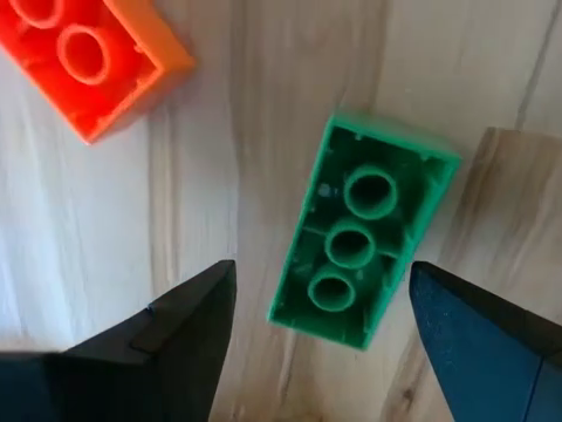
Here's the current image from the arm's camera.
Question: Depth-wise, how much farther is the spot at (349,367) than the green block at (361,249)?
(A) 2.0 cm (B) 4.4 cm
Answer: B

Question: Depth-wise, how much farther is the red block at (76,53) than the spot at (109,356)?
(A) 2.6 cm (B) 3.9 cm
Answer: B

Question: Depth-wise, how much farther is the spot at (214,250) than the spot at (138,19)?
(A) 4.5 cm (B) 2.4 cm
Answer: A

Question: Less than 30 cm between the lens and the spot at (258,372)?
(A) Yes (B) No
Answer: A

